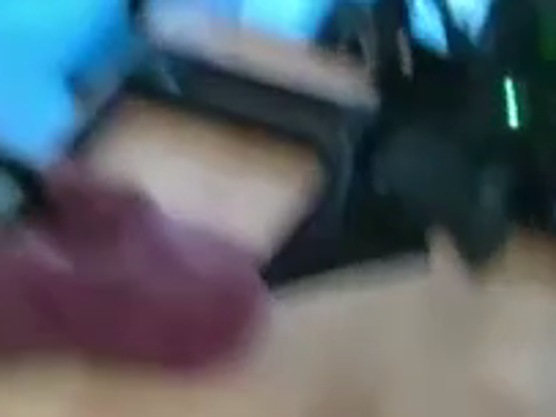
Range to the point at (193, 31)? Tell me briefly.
The z-distance from the camera to the point at (193, 31) is 88.9cm.
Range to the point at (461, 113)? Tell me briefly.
The z-distance from the camera to the point at (461, 113) is 40.5cm.
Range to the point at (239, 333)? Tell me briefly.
The z-distance from the camera to the point at (239, 333) is 59.1cm.
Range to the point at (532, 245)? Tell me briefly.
The z-distance from the camera to the point at (532, 245) is 74.1cm.
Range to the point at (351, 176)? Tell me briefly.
The z-distance from the camera to the point at (351, 176) is 44.8cm.
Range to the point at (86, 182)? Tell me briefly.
The z-distance from the camera to the point at (86, 182) is 64.8cm.
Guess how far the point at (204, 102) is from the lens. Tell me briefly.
In this image, the depth of the point at (204, 102) is roughly 79.9cm.
